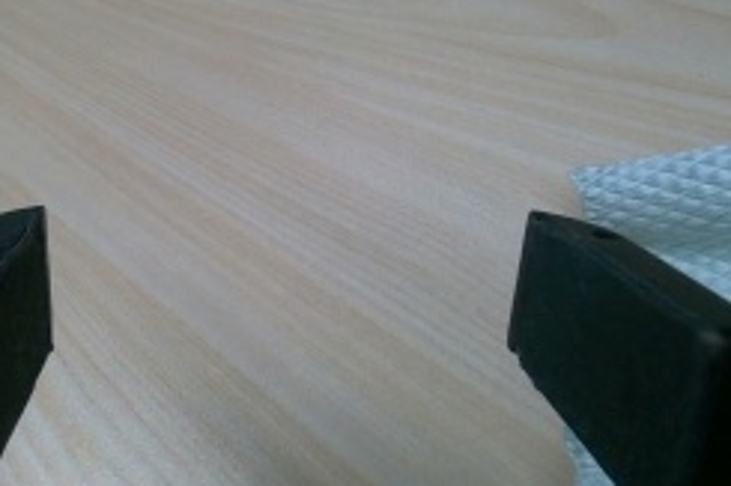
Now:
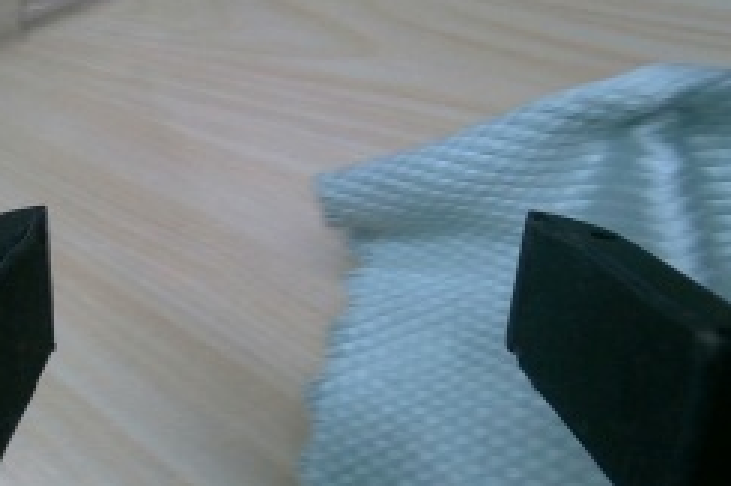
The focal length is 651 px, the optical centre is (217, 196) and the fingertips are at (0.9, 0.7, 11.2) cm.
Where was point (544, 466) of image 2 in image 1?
out of view
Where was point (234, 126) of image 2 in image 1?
[442, 109]
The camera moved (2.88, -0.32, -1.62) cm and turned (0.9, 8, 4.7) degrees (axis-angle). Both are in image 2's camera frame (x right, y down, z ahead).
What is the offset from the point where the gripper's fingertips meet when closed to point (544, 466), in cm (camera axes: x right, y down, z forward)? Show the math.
Match in image 1: out of view, so can't triangulate
Depth by eye: about 11.0 cm
Right of the camera = (x - centre x) * depth / focal length = (544 - 217) * 11.0 / 651 = 5.5 cm
Down from the camera = (y - centre y) * depth / focal length = (466 - 196) * 11.0 / 651 = 4.6 cm
From the fingertips = (right, down, depth) - fingertips = (5.5, 4.6, 11.0) - (0.9, 0.7, 11.2) = (4.6, 3.9, -0.2) cm
If I closed now, would that point be between the fingertips? no
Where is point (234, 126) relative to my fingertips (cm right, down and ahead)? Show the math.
Match in image 1: (442, 109)
Lens distortion: small
Without the rotation = (442, 109) rotated by (-0.9, -8, -4.7) degrees = (337, 109)
Disparity in x = 337 - 234 = 103 px
Pixels from centre = 337 - 217 = 120 px
Depth = (focal length * move right - pixels from centre * move ahead) / disparity = (651 * 2.88 - 120 * (-1.62)) / 103 = (1874.88 - (-194.4)) / 103 = 2069.28 / 103 = 20.1 cm
Right of the camera = (x - centre x) * depth / focal length = (234 - 217) * 20.1 / 651 = 0.5 cm
Down from the camera = (y - centre y) * depth / focal length = (126 - 196) * 20.1 / 651 = -2.2 cm
From the fingertips = (right, down, depth) - fingertips = (0.5, -2.2, 20.1) - (0.9, 0.7, 11.2) = (-0.4, -2.9, 8.9) cm
If I closed now, would that point be between the fingertips? no
